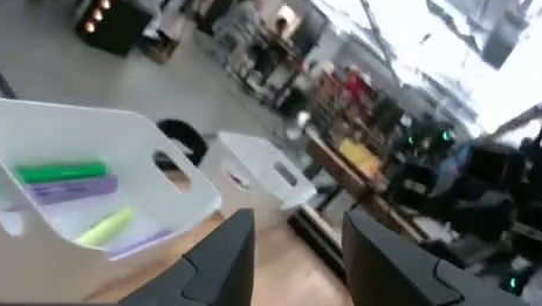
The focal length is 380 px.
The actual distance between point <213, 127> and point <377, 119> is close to 2.0 meters.
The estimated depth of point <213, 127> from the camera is 3.7 meters.
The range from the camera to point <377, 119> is 4.5 meters.
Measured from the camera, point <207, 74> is 4.8 meters away.
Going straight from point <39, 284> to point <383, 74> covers 4.6 meters.
